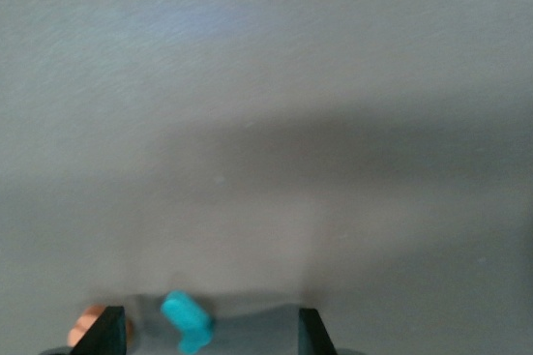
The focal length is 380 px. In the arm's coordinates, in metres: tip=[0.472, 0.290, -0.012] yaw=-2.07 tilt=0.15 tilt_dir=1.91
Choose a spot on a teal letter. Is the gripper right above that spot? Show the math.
Teal letter: at (188, 322)
Spot straight below the gripper: (214, 323)
Error right in the image ≈ -0.008 m
Error up in the image ≈ 0.007 m
Image right, in the arm's axes = (cos(yaw), sin(yaw)) = (cos(-2.07), sin(-2.07)) = (-0.479, -0.878)
Image up, in the arm's axes = (-sin(yaw), cos(yaw)) = (0.878, -0.479)
Move = error right × image right + error up × image up = -0.008 × (-0.479, -0.878) + 0.007 × (0.878, -0.479) = (0.010, 0.004) m
Goal = tip + move = (0.472, 0.290) + (0.010, 0.004) = (0.482, 0.294) m
Length of the move = √(0.010² + 0.004²) = 0.011 m
Lined up (within 0.02 m)? 0.011 < 0.02, so yes
